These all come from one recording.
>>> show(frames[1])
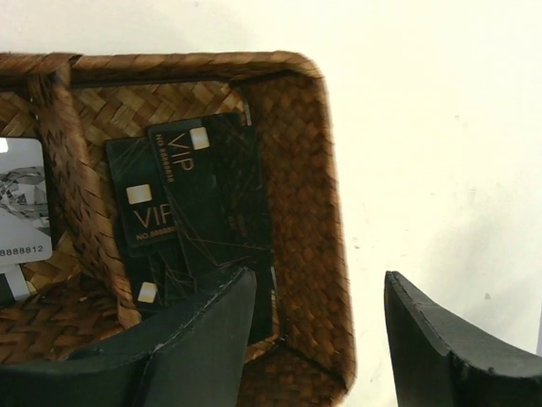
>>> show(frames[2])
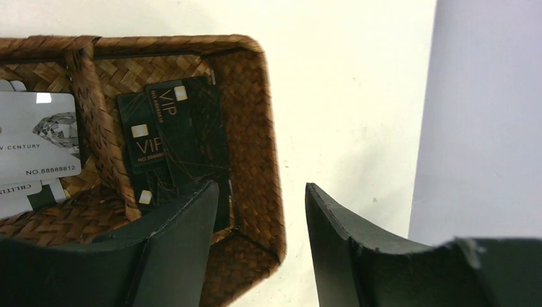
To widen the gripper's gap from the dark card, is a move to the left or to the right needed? right
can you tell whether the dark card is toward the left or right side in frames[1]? left
